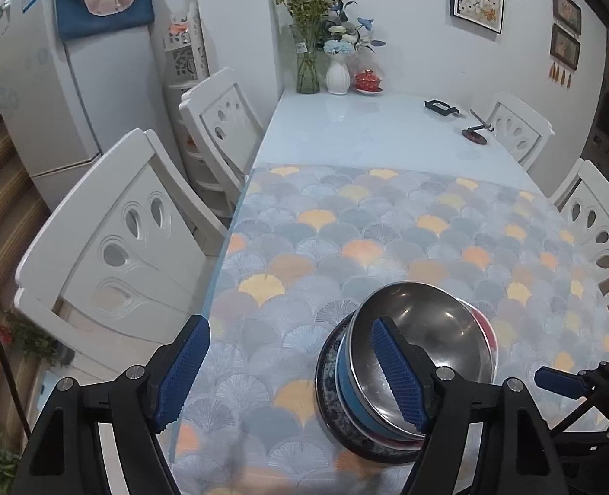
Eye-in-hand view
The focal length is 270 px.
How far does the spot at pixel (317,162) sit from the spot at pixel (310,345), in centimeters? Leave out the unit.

39

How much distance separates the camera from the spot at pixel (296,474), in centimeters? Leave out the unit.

18

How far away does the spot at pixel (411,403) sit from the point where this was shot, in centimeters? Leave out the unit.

7

